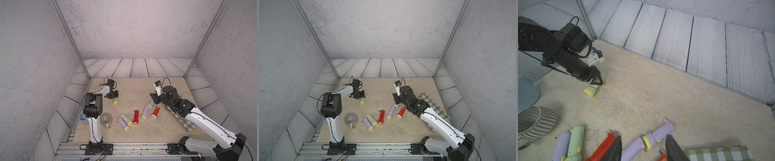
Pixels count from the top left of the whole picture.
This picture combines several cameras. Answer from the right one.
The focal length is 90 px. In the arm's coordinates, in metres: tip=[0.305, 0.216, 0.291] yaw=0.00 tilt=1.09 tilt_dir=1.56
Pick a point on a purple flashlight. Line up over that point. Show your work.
Purple flashlight: pixel (658, 131)
Spot straight below the gripper: (643, 150)
Offset right in the picture: about 0.052 m
Offset up in the picture: about 0.051 m
Picture right, in the arm's axes = (cos(yaw), sin(yaw)) = (cos(0.00), sin(0.00)) = (1.000, 0.000)
Picture up, in the arm's axes = (-sin(yaw), cos(yaw)) = (0.000, 1.000)
Move = offset right * picture right + offset up * picture up = 0.052 * (1.000, 0.000) + 0.051 * (0.000, 1.000) = (0.052, 0.051) m
New position = tip + move = (0.305, 0.216) + (0.052, 0.051) = (0.357, 0.267) m
Length of the move = sqrt(0.052^2 + 0.051^2) = 0.073 m
Lined up before moving (within 0.02 m)? 0.073 >= 0.02, so no
